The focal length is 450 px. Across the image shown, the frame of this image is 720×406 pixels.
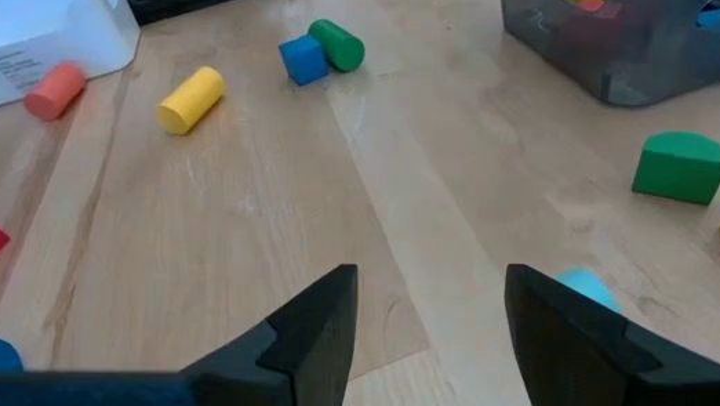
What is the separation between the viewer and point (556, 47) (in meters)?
0.33

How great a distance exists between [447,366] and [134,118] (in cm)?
36.7

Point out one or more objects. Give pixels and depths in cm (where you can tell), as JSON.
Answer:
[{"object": "green block", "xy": [682, 167], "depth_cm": 21.7}, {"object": "cyan block", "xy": [585, 286]}]

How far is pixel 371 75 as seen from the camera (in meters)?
0.39

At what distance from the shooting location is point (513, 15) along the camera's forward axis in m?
0.38

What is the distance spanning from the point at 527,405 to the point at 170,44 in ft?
1.76

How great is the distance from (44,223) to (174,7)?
38.3 cm

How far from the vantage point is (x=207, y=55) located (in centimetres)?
49.2

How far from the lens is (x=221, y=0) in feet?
2.00

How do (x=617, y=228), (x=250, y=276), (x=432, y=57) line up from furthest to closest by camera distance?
(x=432, y=57) → (x=250, y=276) → (x=617, y=228)

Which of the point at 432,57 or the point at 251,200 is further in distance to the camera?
the point at 432,57

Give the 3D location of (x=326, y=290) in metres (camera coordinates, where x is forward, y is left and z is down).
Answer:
(0.088, 0.006, 0.017)

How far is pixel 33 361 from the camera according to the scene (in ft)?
0.82

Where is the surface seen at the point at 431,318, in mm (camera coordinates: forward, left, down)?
(215, -35, 56)

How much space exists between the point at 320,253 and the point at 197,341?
0.08 meters

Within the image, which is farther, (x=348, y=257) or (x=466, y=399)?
(x=348, y=257)

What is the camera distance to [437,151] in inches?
11.87

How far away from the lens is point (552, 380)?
7.8 centimetres
